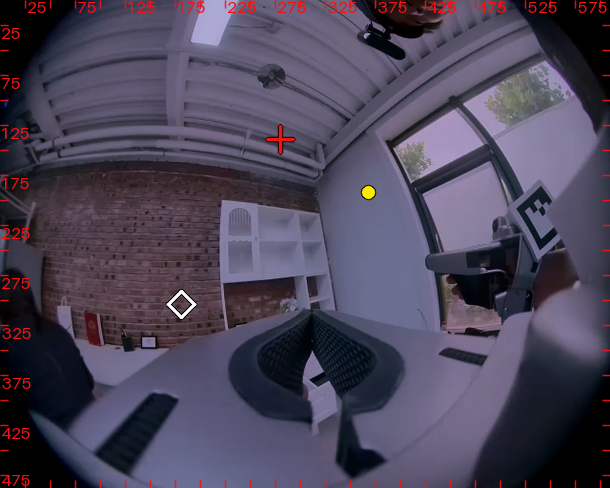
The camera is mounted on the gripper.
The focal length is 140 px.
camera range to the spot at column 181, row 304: 0.91 m
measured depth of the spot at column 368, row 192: 1.46 m
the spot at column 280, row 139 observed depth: 1.59 m
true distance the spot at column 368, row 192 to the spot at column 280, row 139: 1.28 m
